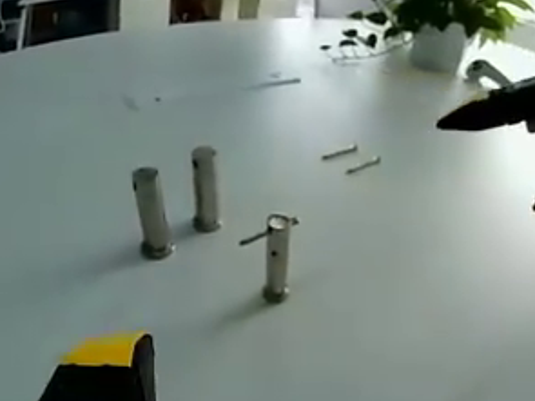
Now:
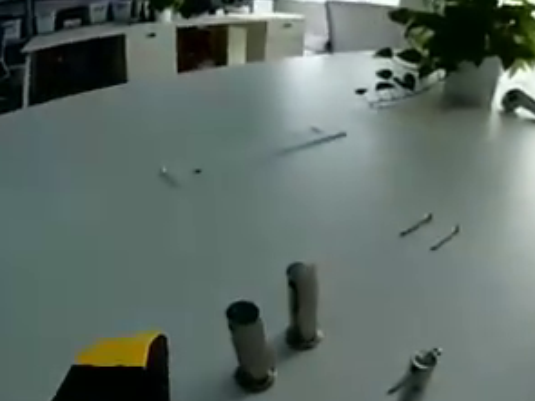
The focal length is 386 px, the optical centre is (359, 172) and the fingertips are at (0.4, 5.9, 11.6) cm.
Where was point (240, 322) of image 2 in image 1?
[141, 181]
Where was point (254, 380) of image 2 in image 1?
[154, 248]
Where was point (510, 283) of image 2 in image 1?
[418, 208]
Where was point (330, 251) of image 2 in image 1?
[257, 164]
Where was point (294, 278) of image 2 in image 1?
[197, 158]
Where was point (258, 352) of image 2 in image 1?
[157, 217]
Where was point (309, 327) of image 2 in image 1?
[209, 212]
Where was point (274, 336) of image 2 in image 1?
[183, 221]
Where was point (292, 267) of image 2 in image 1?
[197, 150]
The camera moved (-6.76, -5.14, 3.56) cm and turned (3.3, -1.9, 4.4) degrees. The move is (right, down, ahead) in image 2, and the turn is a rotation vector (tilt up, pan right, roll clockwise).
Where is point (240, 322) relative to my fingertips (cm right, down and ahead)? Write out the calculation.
Same point in image 1: (141, 181)
Lens distortion: too large to triangulate
Depth ~ 18.8 cm
Right of the camera ~ -6.4 cm
Down from the camera ~ 8.0 cm
Offset = (right, down, depth) - fingertips = (-6.4, 8.0, 18.8) - (0.4, 5.9, 11.6) = (-6.8, 2.1, 7.2) cm
Is that point where the fingertips would close? no
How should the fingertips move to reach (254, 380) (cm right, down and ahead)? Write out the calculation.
Same point in image 1: (154, 248)
Lens distortion: too large to triangulate
Depth ~ 21.0 cm
Right of the camera ~ -6.6 cm
Down from the camera ~ 13.1 cm
Offset = (right, down, depth) - fingertips = (-6.6, 13.1, 21.0) - (0.4, 5.9, 11.6) = (-7.0, 7.2, 9.4) cm
Is that point where the fingertips would close? no
